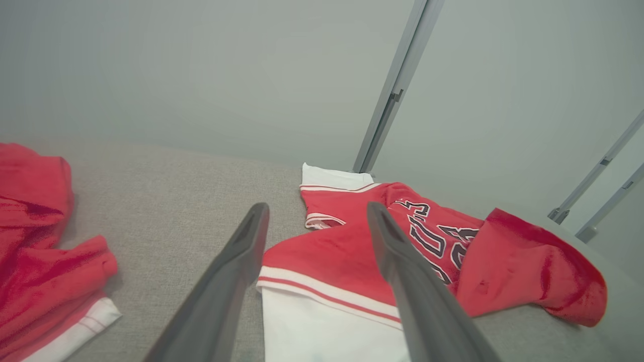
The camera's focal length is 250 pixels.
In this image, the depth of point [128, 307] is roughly 162 millimetres.
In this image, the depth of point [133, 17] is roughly 449 millimetres.
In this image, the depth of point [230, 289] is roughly 70 millimetres.
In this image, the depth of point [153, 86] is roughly 523 millimetres.
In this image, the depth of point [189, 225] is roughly 235 millimetres.
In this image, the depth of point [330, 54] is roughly 569 millimetres.
